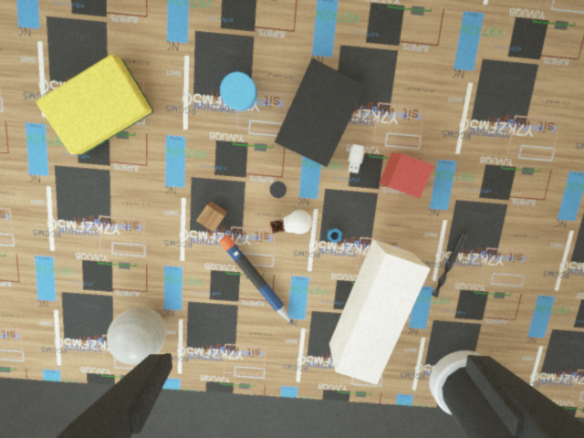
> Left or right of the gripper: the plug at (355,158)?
The answer is right.
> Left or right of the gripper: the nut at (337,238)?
The answer is right.
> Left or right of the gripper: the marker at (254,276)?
The answer is left.
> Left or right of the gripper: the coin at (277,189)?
The answer is left.
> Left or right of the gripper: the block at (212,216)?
The answer is left.
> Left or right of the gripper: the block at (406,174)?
The answer is right.
